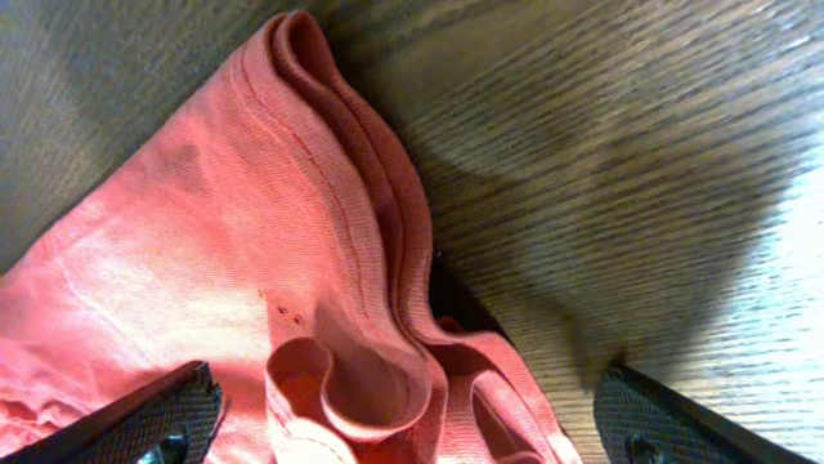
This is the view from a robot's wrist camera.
- Are my fingertips within 2 inches of the folded hem seen at (348,258)?
- Yes
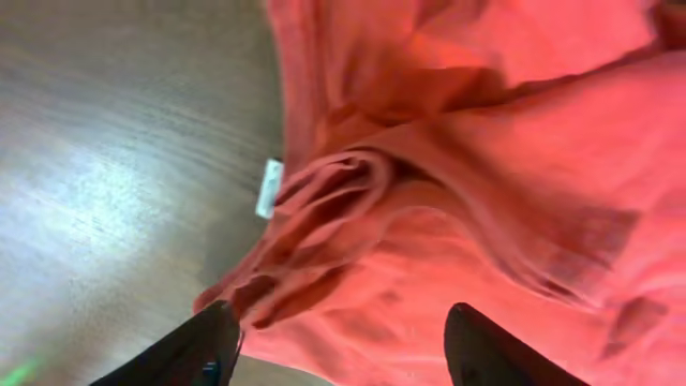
- Are my fingertips within 4 inches of the ribbed collar seen at (343,183)?
- Yes
